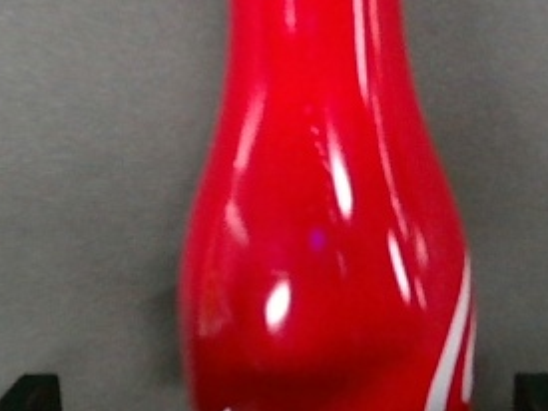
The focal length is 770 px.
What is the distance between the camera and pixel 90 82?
0.497 ft

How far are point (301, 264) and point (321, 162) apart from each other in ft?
0.052

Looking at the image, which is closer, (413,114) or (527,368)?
(413,114)

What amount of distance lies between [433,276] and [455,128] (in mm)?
39

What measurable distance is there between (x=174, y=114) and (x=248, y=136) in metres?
0.035

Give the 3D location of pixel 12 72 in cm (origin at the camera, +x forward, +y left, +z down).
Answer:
(15.2, 5.1, -2.6)

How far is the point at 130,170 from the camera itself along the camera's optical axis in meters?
0.157

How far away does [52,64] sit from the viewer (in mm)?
151

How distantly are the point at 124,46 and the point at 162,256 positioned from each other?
0.143 ft

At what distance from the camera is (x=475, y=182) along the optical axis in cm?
15.3

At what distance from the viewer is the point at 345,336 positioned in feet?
0.394

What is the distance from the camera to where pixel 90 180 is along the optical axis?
0.517 ft

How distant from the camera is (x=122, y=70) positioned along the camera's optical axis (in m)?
0.150

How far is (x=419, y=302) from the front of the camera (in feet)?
0.400

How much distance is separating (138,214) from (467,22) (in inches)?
2.99

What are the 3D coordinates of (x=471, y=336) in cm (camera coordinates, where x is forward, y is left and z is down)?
(13.5, -3.5, 2.3)

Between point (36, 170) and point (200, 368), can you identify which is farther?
point (36, 170)

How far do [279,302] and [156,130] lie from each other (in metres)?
0.050

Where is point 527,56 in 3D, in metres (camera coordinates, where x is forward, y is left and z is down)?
(0.144, -0.049, -0.029)

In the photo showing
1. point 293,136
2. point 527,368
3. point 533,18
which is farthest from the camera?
point 527,368

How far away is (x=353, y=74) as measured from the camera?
11.7cm

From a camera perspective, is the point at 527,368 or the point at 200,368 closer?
the point at 200,368

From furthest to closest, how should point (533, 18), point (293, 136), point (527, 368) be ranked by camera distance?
point (527, 368), point (533, 18), point (293, 136)
